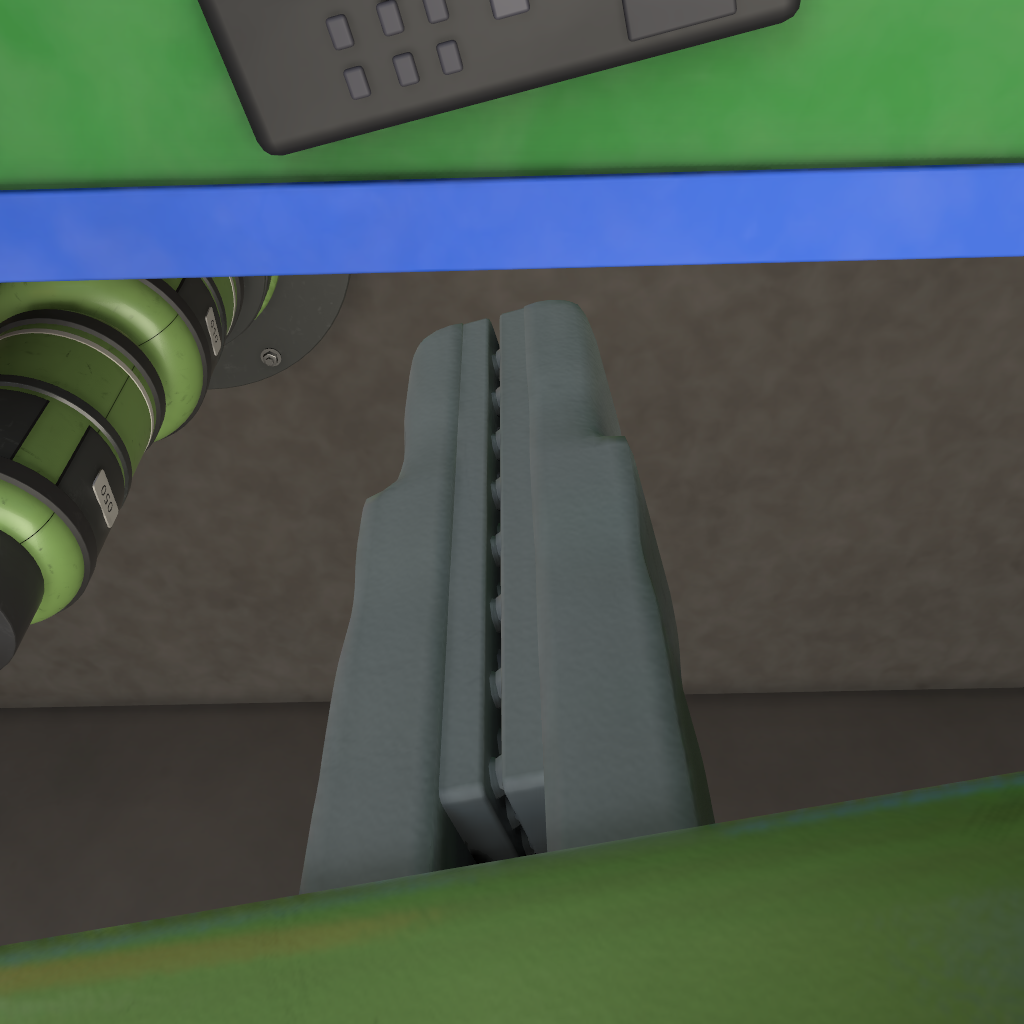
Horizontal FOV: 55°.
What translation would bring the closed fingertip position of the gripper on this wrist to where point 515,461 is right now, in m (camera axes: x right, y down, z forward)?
(0.000, 0.024, -0.046)

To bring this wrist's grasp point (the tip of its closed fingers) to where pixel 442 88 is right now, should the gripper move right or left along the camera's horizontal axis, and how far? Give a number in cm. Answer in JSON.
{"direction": "left", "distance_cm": 2.4}

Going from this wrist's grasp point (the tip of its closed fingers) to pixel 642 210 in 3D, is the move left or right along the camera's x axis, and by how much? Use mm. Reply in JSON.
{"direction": "right", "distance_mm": 48}

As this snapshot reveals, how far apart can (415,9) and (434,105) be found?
3.0 cm

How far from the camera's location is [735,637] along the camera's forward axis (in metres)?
1.632

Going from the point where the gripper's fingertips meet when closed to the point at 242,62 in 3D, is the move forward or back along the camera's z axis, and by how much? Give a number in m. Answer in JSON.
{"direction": "forward", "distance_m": 0.177}

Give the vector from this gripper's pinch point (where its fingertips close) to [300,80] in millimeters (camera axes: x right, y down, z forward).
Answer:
(-71, -115, 180)

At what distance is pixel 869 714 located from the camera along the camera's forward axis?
5.524ft

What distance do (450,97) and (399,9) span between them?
31mm

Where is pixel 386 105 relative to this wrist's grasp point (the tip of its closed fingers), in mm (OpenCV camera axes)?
(-43, -109, 186)

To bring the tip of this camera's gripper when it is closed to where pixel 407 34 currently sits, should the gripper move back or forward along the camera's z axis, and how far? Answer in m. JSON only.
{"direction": "forward", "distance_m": 0.171}

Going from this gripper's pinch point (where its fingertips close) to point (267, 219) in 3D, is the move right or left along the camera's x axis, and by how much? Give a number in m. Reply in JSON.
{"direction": "left", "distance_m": 0.092}

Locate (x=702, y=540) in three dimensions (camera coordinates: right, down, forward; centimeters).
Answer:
(29.2, 4.4, 149.0)

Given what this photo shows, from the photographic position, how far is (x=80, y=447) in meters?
0.738

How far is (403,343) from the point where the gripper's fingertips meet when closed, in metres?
1.145

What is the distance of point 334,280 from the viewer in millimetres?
1155

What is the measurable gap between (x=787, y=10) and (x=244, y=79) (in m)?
0.179

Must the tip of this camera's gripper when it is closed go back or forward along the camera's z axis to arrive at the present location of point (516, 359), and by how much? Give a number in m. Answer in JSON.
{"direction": "back", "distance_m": 0.031}

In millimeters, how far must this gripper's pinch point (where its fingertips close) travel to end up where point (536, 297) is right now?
1106

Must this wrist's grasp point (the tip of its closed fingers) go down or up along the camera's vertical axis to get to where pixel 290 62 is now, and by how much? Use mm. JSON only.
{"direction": "up", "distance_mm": 119}
